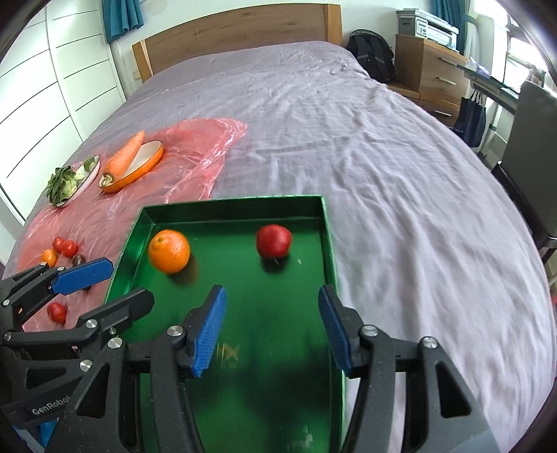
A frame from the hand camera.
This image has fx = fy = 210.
> how far is the surface at [106, 289] from the surface at [371, 136] in real life
(in centimeters) Tell me briefly.
About 47.7 cm apart.
> how far is the surface at [397, 325] from the surface at [159, 106] in real life
(in centimeters) Tell me briefly.
About 95.2 cm apart.
> how far is the surface at [267, 346] from the surface at [312, 384] in real life
(in centimeters) Tell me briefly.
About 5.0 cm apart.
> Distance of the surface at [159, 106] from the lens, in centimeters? Tell me briefly.
Looks like 65.9 cm.
> Determine whether the surface at [271, 277] is positioned at a distance of less than 50 cm from the camera. Return a boolean.
True
> Distance of the surface at [106, 289] from the lens, in centimeters? Tell me briefly.
Looks like 20.1 cm.
> Estimate the camera's range to the surface at [312, 384]. (in centimeters) Tell me briefly.
Depth: 13.7 cm.
> If I'm looking through this camera, how far away is the surface at [397, 325], in centimeters? Tell me briefly.
Roughly 15.0 cm from the viewpoint.
